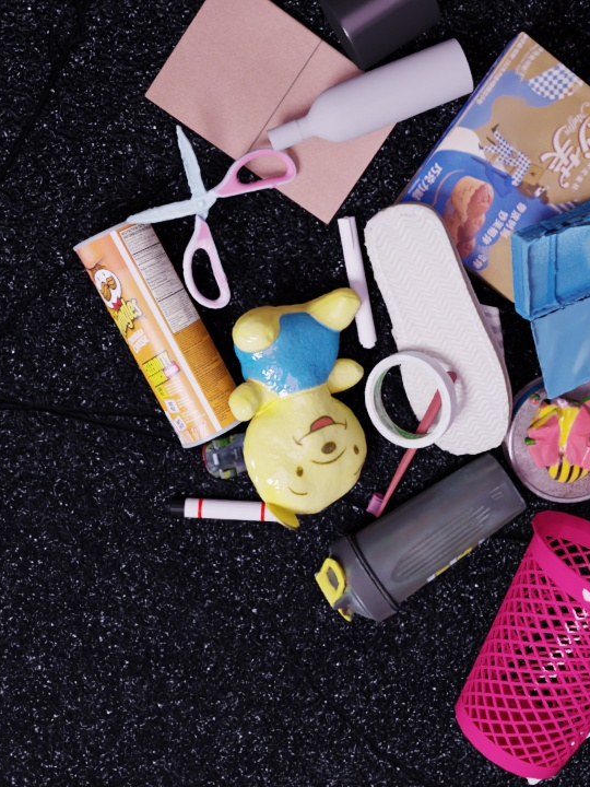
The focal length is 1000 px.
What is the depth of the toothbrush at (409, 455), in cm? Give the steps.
Edge pixels: (456, 373), (371, 514)
Real size parallel to the image plane ≈ 16.7 cm
Size in pixels = √((456 − 371)² + (514 − 373)²) = 165 px
Distance = focal length × real size / size in pixels = 1000 × 16.7 / 165 = 101.2 cm
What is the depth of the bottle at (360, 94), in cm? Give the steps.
Edge pixels: (269, 141), (468, 63)
Real size parallel to the image plane ≈ 20.2 cm
Size in pixels = √((468 − 269)² + (141 − 63)²) = 214 px
Distance = focal length × real size / size in pixels = 1000 × 20.2 / 214 = 94.4 cm
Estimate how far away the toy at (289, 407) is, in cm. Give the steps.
Edge pixels: (283, 305), (297, 528)
Real size parallel to the image plane ≈ 21.8 cm
Size in pixels = √((297 − 283)² + (528 − 305)²) = 223 px
Distance = focal length × real size / size in pixels = 1000 × 21.8 / 223 = 97.8 cm
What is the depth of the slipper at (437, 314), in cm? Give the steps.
Edge pixels: (435, 211), (440, 449)
Real size parallel to the image plane ≈ 23.2 cm
Size in pixels = √((440 − 435)² + (449 − 211)²) = 238 px
Distance = focal length × real size / size in pixels = 1000 × 23.2 / 238 = 97.5 cm
